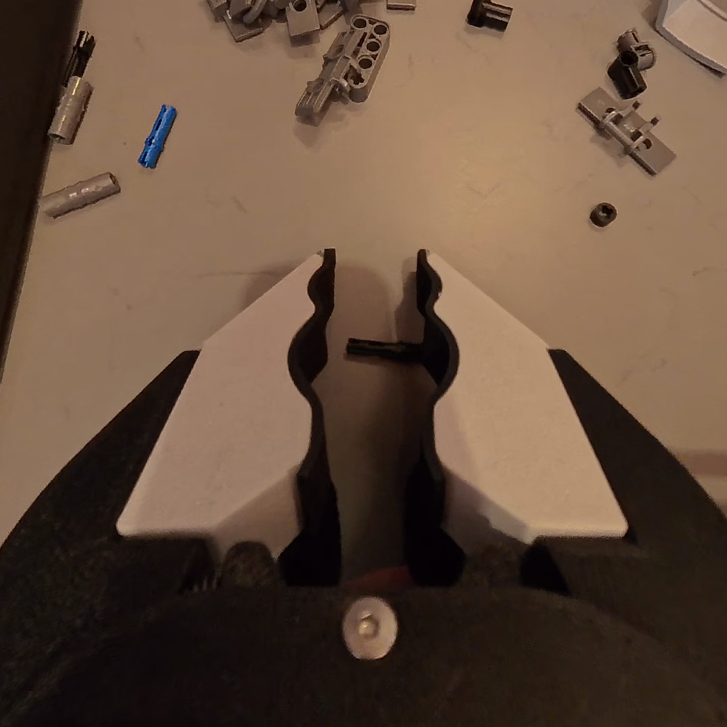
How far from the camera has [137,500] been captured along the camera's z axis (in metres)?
0.070

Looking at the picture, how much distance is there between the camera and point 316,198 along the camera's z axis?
0.523 ft

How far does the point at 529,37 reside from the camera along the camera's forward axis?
16.7 centimetres

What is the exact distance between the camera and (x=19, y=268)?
156 mm

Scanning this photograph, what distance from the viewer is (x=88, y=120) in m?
0.163

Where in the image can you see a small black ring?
(603, 213)

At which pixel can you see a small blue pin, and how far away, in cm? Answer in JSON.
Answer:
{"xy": [158, 127], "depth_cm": 15.8}

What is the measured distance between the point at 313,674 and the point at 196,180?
155 millimetres

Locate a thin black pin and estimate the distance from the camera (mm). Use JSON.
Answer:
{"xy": [377, 348], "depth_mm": 148}

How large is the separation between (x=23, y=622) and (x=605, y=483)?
7.5cm

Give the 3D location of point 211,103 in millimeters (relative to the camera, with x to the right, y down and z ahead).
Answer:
(-57, -98, 164)

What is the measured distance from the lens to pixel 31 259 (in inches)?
6.17

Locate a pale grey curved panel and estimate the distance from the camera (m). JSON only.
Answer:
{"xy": [709, 24], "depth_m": 0.164}

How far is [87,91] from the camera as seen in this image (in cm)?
16.2

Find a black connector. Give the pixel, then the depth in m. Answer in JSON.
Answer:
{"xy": [489, 10], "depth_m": 0.161}

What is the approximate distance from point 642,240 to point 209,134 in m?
0.157

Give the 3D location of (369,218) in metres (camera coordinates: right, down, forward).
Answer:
(0.002, -0.052, 0.158)

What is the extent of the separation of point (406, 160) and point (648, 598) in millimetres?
145

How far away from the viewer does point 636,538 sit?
65mm

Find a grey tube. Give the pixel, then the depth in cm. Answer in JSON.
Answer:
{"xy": [80, 194], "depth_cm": 15.3}
